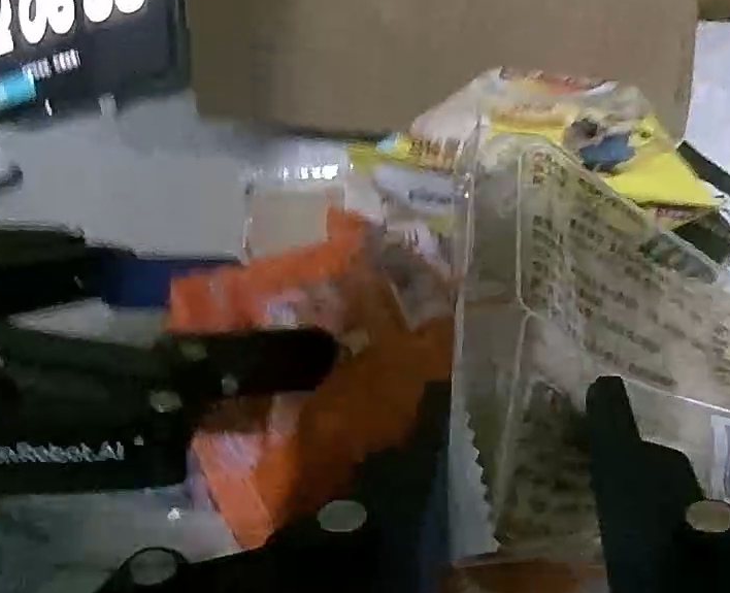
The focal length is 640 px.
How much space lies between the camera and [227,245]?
311 mm

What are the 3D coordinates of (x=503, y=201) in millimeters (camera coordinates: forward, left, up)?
(133, -30, 20)

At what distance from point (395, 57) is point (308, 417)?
0.593 ft

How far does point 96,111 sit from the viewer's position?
18.23 inches

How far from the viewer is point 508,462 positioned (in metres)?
0.11

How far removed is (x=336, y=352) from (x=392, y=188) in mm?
73

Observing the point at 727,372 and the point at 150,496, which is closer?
the point at 727,372

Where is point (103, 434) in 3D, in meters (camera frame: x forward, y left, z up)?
(0.112, 0.051, -0.026)

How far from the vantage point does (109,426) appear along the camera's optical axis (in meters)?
0.11

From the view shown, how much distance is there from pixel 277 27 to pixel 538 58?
0.14m

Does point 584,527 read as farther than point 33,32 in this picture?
No

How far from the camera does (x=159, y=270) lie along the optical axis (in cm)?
20.5

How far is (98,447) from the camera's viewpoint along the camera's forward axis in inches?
4.43

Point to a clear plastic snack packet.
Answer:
(614, 298)

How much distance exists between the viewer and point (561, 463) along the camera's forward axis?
0.361 ft

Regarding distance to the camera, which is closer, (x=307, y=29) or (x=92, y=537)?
(x=92, y=537)

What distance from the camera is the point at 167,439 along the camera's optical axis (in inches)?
4.73

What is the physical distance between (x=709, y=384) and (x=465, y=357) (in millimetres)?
66
